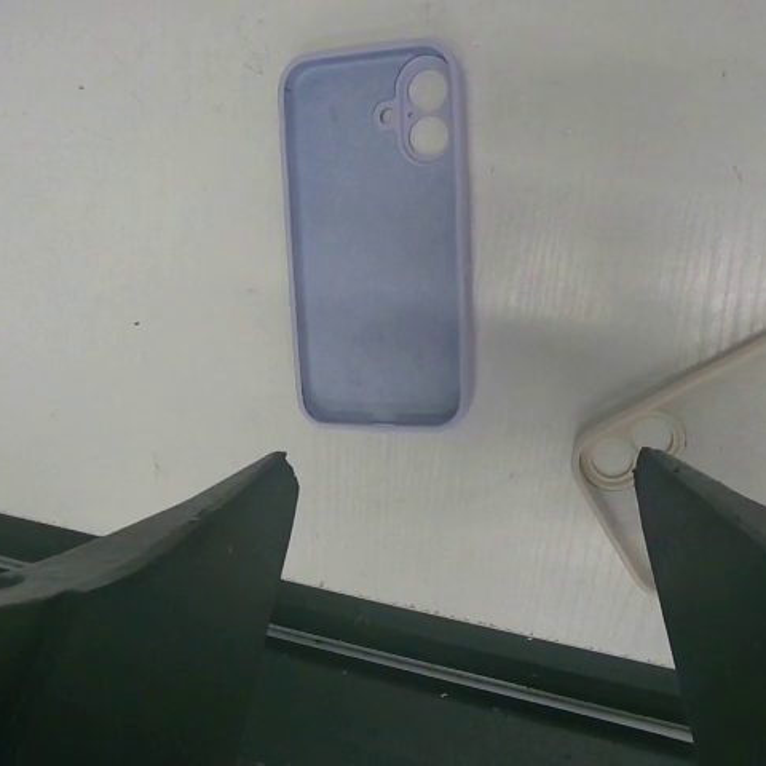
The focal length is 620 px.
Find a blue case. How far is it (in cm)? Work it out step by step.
Pixel: (379, 211)
Opposite edges: (369, 49), (388, 425)
Size in the image = √((388 - 369)² + (425 - 49)²) = 376 px
Real size ≈ 15.2 cm
Depth = focal length × real size / size in the image = 620 × 15.2 / 376 = 25.1 cm
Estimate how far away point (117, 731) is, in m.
0.07
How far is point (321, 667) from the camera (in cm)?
29.2
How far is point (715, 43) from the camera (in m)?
0.22
